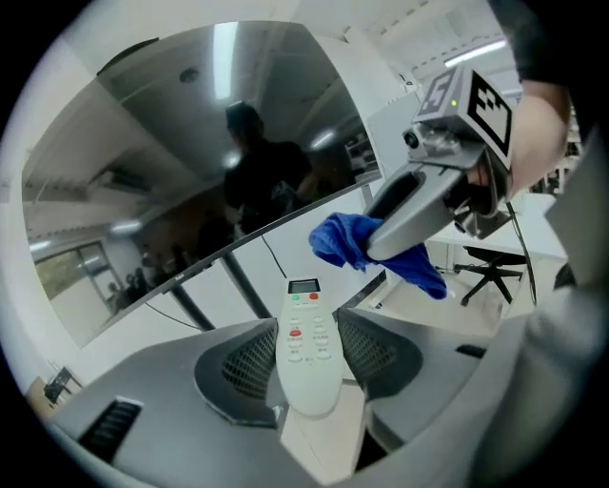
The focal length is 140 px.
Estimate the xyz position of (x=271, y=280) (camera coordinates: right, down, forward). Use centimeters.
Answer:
(-21.5, 24.9, 88.9)

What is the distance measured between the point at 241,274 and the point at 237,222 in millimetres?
205

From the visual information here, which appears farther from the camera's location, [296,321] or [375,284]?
[375,284]

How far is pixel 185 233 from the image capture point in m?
0.248

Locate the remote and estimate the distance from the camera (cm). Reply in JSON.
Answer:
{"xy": [306, 343], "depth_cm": 9.0}

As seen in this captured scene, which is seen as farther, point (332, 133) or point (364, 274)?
point (364, 274)

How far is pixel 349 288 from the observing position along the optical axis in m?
1.160

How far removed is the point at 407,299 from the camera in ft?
3.496

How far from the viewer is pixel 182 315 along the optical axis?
2.181 ft

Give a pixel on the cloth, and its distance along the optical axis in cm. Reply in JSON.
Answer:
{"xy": [350, 238], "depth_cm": 11.4}

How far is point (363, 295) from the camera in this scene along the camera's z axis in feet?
4.093

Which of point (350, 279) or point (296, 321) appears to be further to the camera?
point (350, 279)

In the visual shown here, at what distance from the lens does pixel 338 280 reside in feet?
3.588

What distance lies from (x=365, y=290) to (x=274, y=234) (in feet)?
3.243

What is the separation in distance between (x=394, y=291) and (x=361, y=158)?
1.279 m

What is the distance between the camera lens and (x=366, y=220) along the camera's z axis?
0.116 meters

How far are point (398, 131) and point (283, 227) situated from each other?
118.4 cm

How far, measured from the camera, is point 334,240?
119mm

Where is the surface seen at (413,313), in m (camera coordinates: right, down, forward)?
(0.891, 0.586, 0.942)
